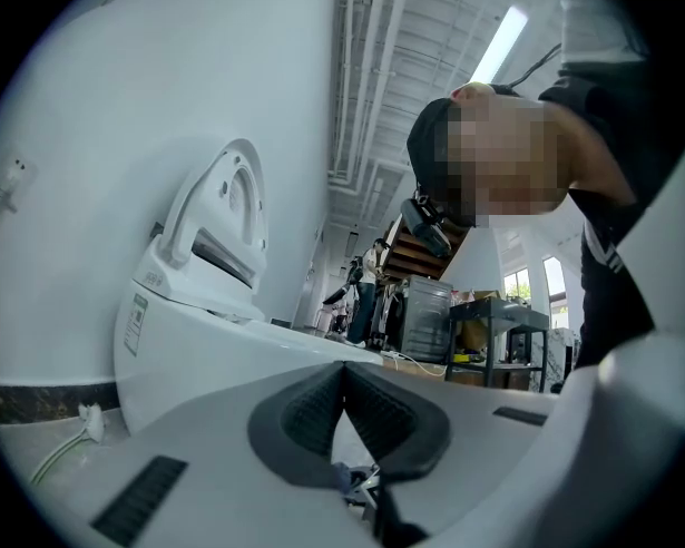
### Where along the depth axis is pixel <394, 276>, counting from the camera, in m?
3.422 m

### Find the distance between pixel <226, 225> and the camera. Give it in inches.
14.3 in

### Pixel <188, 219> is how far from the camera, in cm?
25.1 cm

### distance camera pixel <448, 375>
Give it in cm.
123.7 cm

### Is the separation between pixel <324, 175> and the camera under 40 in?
nope

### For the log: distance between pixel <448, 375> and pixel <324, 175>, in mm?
2701 mm

